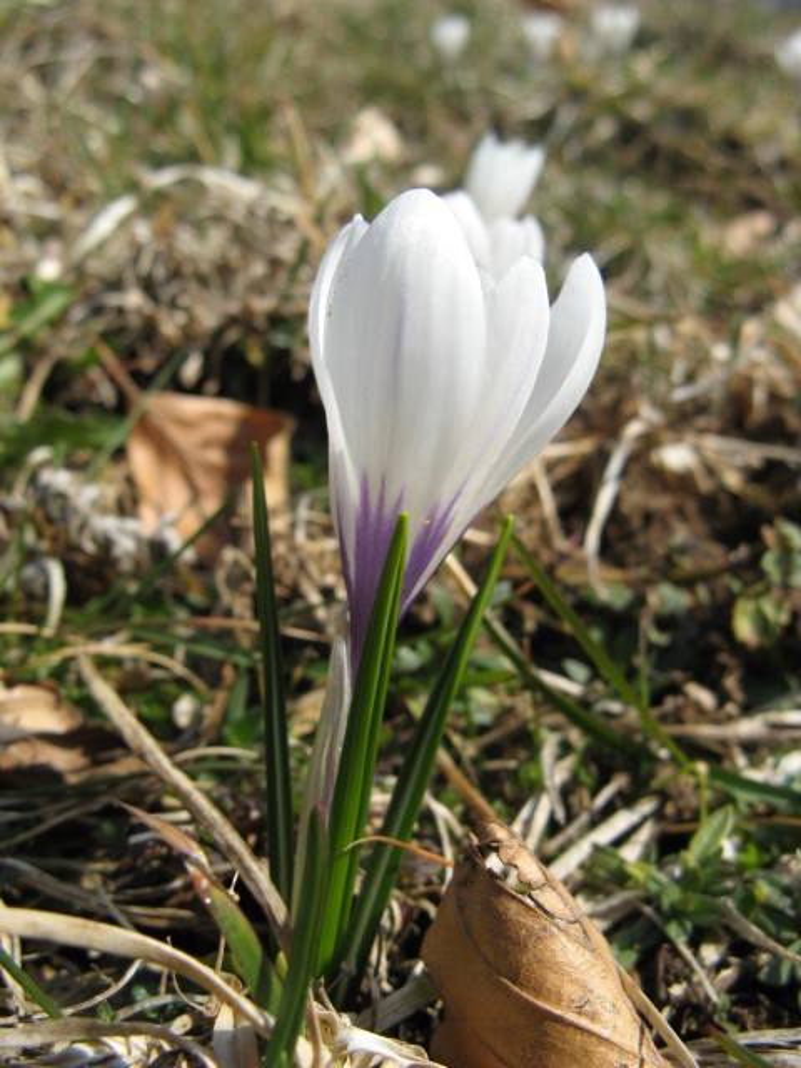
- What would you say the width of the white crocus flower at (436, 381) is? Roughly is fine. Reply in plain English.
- It measures about 25mm.
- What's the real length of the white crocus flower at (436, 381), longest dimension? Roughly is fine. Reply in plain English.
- I make the white crocus flower at (436, 381) about 43mm.
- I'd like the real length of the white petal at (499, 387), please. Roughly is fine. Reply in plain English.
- That's around 33mm.
